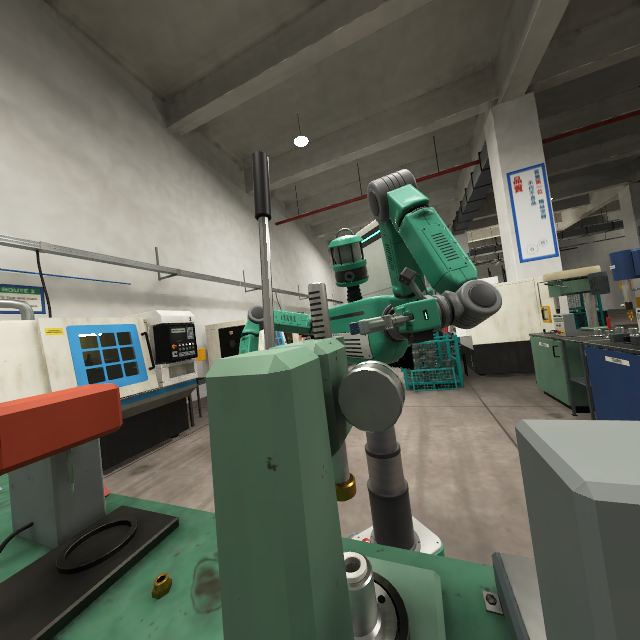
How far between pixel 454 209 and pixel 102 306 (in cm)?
1496.2

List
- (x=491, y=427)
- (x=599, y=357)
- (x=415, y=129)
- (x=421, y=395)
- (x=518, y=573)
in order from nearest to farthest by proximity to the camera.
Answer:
(x=518, y=573), (x=599, y=357), (x=491, y=427), (x=421, y=395), (x=415, y=129)

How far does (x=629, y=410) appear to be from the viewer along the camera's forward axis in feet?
6.473

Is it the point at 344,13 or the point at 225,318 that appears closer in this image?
the point at 344,13

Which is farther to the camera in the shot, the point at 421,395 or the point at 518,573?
the point at 421,395

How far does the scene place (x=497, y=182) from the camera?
21.076 ft

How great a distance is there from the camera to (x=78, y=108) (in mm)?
4378

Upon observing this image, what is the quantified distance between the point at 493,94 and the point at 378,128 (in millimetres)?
2783

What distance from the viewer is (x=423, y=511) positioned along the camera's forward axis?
166.7cm

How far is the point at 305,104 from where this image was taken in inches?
259.98

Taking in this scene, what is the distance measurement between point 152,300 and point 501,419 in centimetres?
619.3

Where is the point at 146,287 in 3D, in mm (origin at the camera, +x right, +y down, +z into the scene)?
(-3525, -660, 5088)

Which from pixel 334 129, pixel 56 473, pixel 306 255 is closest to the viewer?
pixel 56 473

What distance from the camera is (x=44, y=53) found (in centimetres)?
403.4

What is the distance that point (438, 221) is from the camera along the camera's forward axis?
1.692ft

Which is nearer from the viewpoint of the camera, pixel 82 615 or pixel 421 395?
pixel 82 615

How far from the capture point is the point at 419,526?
1.073 metres

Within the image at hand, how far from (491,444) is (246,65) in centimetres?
770.6

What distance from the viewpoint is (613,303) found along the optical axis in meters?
18.533

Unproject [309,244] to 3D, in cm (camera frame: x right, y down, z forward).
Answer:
(-58.5, -420.5, 1394.5)

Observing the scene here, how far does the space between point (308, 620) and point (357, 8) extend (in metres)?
7.020

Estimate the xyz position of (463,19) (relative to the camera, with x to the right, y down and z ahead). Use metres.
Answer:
(2.937, -6.150, 5.125)

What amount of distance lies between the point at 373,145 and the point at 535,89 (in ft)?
12.689
